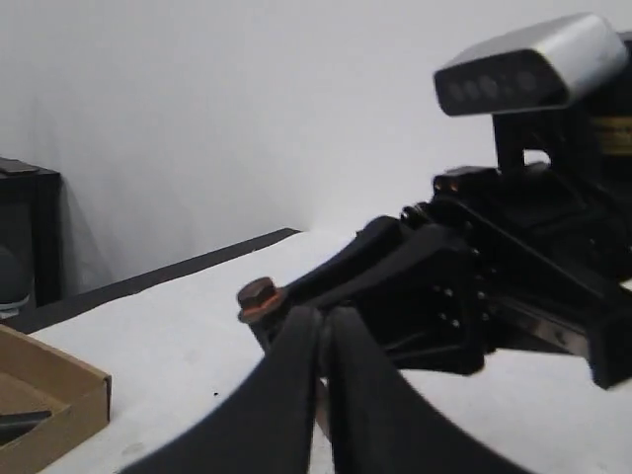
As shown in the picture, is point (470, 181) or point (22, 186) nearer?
point (470, 181)

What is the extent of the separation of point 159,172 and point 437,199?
979mm

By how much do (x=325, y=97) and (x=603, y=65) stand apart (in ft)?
2.25

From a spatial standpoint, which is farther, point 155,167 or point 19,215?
point 19,215

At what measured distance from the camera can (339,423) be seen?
0.10 metres

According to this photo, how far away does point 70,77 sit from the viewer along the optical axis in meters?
1.19

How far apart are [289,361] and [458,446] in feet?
0.11

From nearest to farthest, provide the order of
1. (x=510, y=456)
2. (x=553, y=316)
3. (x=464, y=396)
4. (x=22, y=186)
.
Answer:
(x=553, y=316) < (x=510, y=456) < (x=464, y=396) < (x=22, y=186)

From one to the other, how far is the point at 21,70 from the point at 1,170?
0.882 feet

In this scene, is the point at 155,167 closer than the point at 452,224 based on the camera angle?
No

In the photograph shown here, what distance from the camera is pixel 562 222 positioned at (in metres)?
0.18

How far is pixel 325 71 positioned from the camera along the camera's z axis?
80.5 cm

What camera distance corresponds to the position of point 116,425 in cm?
38.0

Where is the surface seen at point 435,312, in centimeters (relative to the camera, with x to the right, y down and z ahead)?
(4.5, 3.6, 18.3)

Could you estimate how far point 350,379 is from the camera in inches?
3.35

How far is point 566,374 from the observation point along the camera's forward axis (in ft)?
1.59

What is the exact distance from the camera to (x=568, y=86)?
0.509 ft

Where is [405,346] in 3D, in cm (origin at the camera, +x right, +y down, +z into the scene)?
(3.2, 4.7, 17.7)

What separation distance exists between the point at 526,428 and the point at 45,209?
4.367ft

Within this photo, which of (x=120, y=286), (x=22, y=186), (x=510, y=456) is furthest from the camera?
(x=22, y=186)

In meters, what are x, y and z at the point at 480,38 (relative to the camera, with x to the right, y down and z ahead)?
(0.223, -0.243, 0.670)

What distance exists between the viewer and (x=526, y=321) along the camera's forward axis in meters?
0.16

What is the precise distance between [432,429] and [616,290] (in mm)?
103
